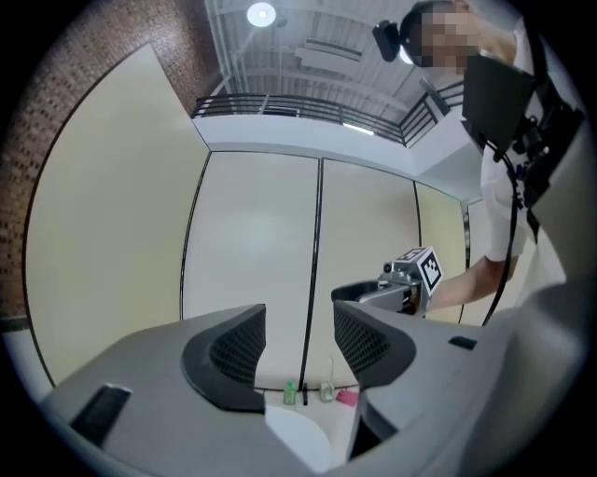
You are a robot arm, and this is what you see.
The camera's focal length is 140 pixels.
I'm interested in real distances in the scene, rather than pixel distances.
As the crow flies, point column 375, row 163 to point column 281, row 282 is 79.6 inches.
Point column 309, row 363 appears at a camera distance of 30.6 inches.
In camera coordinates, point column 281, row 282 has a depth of 32.8 inches.
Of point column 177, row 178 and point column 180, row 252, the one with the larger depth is point column 180, row 252.
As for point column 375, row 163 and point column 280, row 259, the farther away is point column 375, row 163.
